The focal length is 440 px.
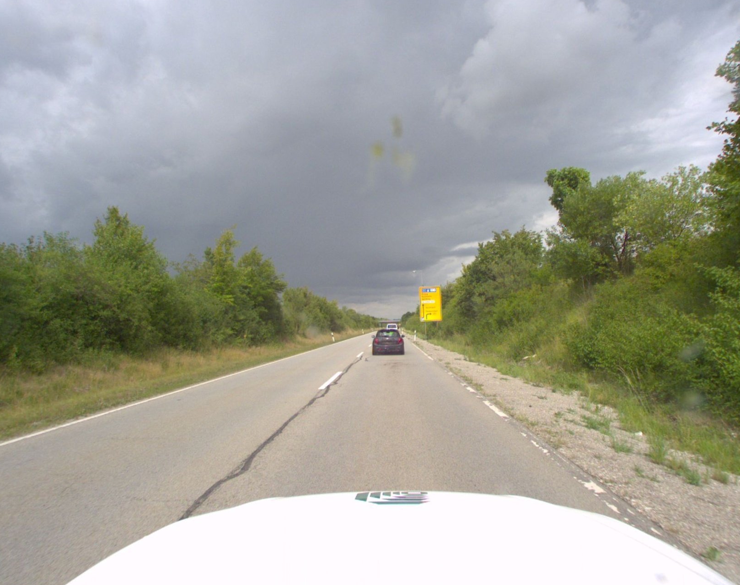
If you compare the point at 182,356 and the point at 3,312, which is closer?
the point at 3,312

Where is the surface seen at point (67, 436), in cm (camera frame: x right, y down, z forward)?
(-449, 212, 664)

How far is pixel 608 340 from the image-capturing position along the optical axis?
36.9ft

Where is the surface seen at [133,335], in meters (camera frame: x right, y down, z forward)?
(-9.24, 1.72, 17.68)

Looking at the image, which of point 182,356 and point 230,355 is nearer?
point 182,356

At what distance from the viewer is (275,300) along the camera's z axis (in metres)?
38.0

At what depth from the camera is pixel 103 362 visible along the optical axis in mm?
14788

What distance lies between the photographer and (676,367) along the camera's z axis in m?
8.09

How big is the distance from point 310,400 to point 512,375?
7.73 meters

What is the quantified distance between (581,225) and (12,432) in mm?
20836

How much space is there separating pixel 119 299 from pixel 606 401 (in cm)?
1617

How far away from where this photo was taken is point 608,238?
2080 centimetres

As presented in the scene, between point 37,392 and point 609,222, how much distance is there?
20.9 m

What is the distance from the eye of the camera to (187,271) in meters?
31.5

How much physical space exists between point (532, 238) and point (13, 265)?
100 feet

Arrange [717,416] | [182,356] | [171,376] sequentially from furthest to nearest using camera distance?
[182,356], [171,376], [717,416]

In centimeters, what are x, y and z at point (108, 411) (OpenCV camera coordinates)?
(-495, 226, 848)

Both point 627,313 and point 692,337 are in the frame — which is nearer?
point 692,337

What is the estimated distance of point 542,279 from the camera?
93.9 ft

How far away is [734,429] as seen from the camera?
6325 mm

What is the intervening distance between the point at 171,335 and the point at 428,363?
39.0ft

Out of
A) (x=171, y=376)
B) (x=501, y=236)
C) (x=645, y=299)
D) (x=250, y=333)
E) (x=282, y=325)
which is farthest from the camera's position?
(x=282, y=325)

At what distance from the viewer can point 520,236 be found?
33.7 meters
